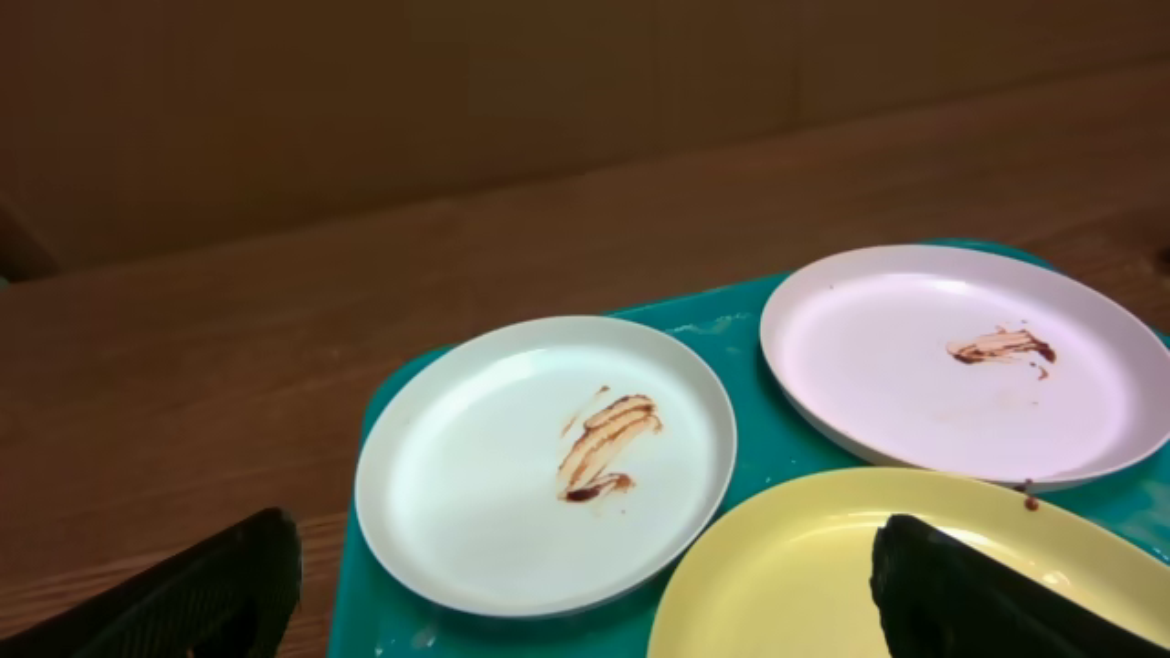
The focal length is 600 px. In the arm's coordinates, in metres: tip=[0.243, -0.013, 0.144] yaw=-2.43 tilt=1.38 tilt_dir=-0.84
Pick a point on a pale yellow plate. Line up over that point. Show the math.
Pale yellow plate: at (765, 596)
Spot straight below the gripper: below the picture
Error right in the picture ≈ 0.052 m
Error up in the picture ≈ 0.061 m
Picture right, in the arm's axes = (cos(yaw), sin(yaw)) = (cos(-2.43), sin(-2.43)) = (-0.757, -0.653)
Picture up, in the arm's axes = (-sin(yaw), cos(yaw)) = (0.653, -0.757)
Move = error right × picture right + error up × picture up = 0.052 × (-0.757, -0.653) + 0.061 × (0.653, -0.757) = (0.000, -0.080) m
Target = tip + move = (0.243, -0.013) + (0.000, -0.080) = (0.243, -0.093) m
Distance to move = √(0.000² + (-0.080)²) = 0.080 m
Lined up before moving (within 0.02 m)? 0.080 ≥ 0.02, so no
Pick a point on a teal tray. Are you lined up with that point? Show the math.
Teal tray: at (392, 624)
Spot straight below the gripper: below the picture
Error right in the picture ≈ -0.098 m
Error up in the picture ≈ 0.065 m
Picture right, in the arm's axes = (cos(yaw), sin(yaw)) = (cos(-2.43), sin(-2.43)) = (-0.757, -0.653)
Picture up, in the arm's axes = (-sin(yaw), cos(yaw)) = (0.653, -0.757)
Move = error right × picture right + error up × picture up = -0.098 × (-0.757, -0.653) + 0.065 × (0.653, -0.757) = (0.117, 0.015) m
Target = tip + move = (0.243, -0.013) + (0.117, 0.015) = (0.360, 0.002) m
Distance to move = √(0.117² + 0.015²) = 0.118 m
Lined up (within 0.02 m)? 0.118 ≥ 0.02, so no
